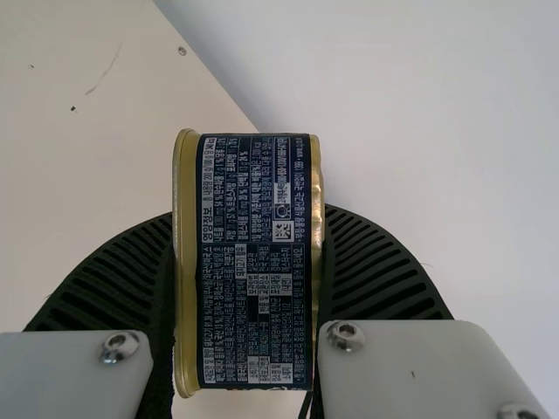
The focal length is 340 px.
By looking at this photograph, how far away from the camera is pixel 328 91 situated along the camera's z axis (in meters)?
0.588

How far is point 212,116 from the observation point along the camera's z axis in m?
0.591

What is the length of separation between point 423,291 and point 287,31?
0.535 meters

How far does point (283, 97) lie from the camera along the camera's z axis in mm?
635

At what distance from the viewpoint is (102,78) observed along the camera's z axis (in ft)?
1.506

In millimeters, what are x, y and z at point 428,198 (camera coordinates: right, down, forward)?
(300, -11, 685)

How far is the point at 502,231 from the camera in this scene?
668 mm

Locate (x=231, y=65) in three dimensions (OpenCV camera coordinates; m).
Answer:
(-0.087, -0.253, 0.618)

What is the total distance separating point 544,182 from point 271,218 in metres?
0.626

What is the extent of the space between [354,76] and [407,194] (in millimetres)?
280

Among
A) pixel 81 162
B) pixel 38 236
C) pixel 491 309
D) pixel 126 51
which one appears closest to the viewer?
pixel 38 236

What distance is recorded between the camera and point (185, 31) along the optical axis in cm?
59.5

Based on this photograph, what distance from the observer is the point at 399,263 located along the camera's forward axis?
0.317ft

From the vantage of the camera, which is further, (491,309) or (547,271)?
(491,309)

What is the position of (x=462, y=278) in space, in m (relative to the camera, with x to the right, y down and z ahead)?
(0.453, 0.186, 0.838)

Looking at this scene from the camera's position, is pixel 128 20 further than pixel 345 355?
Yes

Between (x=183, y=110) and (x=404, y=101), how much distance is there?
1.173 ft

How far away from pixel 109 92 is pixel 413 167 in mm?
525

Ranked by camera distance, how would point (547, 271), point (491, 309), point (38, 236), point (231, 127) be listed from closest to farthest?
1. point (38, 236)
2. point (231, 127)
3. point (547, 271)
4. point (491, 309)

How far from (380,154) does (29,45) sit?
1.832ft

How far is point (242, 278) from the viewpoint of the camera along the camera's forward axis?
103 millimetres

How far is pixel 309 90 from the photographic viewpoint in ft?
1.977

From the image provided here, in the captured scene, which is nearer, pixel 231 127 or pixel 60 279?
pixel 60 279
